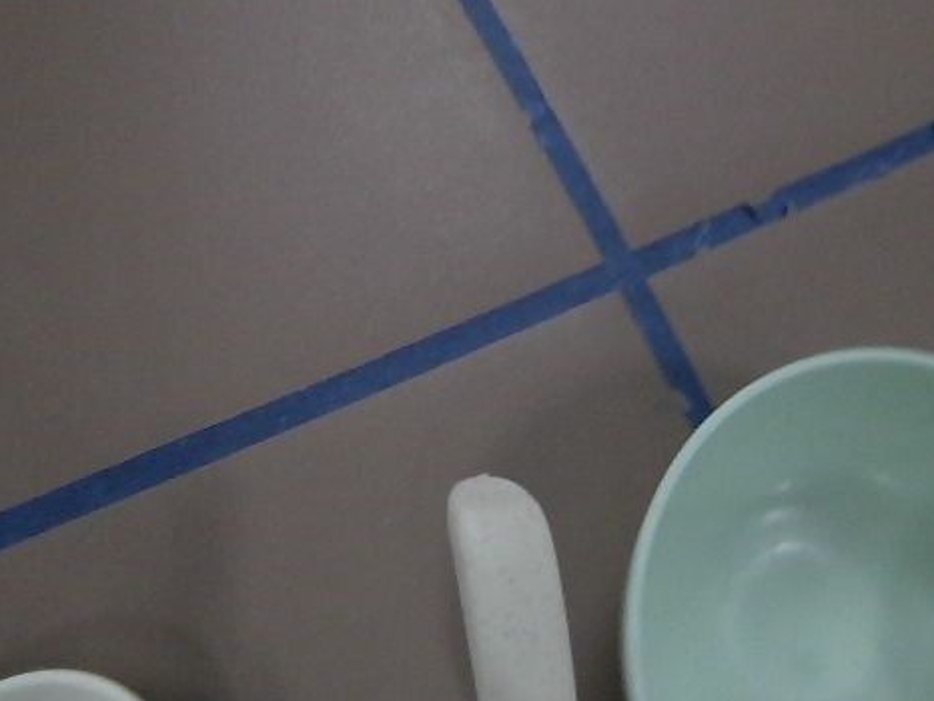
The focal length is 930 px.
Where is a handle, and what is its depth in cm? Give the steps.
Location: (520, 645)
Edges: (472, 670), (573, 654)
Size in the image = sqrt((573 - 472)^2 + (670 - 654)^2) = 102 px
Actual size: about 1.4 cm
Distance = focal length * actual size / size in the image = 930 * 1.4 / 102 = 12.8 cm
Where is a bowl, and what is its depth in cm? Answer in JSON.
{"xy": [876, 605], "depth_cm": 28.0}
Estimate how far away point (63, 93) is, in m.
0.296
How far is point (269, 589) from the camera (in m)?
0.262
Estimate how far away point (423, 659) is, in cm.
26.4
